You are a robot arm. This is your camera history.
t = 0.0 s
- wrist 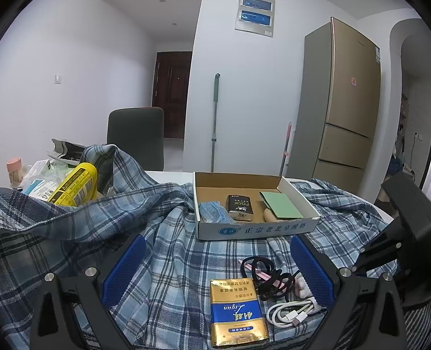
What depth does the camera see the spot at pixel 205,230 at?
258 mm

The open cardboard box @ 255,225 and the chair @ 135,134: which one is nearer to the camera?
The open cardboard box

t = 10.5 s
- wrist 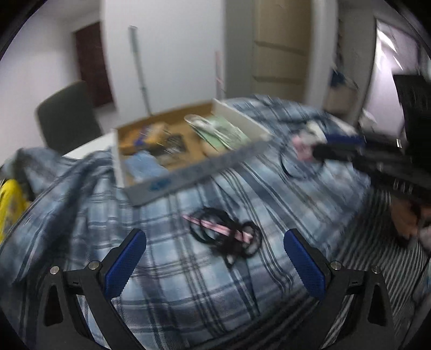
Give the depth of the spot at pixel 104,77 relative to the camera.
2406 mm

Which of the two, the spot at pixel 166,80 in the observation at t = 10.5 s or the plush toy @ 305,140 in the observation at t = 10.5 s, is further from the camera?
The spot at pixel 166,80 in the observation at t = 10.5 s

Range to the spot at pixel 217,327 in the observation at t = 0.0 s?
123 mm

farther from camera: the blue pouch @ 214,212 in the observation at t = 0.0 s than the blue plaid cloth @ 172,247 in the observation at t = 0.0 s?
Yes

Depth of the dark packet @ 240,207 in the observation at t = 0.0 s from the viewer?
330 mm

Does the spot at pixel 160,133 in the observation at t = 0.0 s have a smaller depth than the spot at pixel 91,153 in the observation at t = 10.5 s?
No

